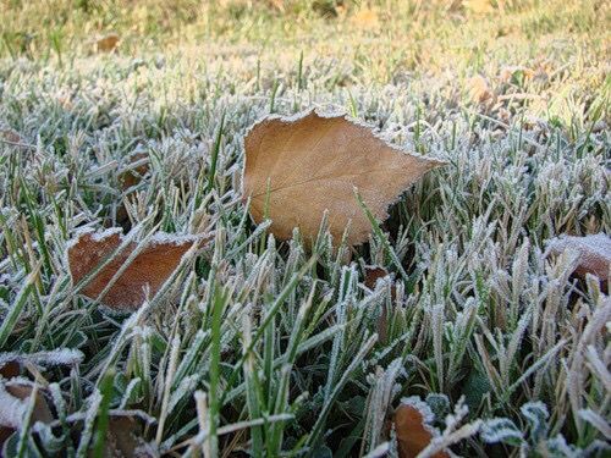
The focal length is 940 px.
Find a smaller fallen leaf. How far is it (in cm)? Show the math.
Position in the image: (133, 274)
Endpoints: (70, 271), (203, 239)
Span in pixels = √((203 − 70)² + (271 − 239)²) = 137 px
Actual span ≈ 3.6 cm
Depth = focal length × actual span ÷ span in pixels = 940 × 3.6 ÷ 137 = 24.7 cm
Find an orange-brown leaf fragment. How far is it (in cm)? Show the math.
Position in the image: (324, 174)
Endpoints: (246, 171), (439, 164)
Span in pixels = √((439 − 246)² + (171 − 164)²) = 193 px
Actual span ≈ 5.8 cm
Depth = focal length × actual span ÷ span in pixels = 940 × 5.8 ÷ 193 = 28.2 cm
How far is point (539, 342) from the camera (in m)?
0.223
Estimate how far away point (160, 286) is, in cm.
24.3
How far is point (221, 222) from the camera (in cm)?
29.0
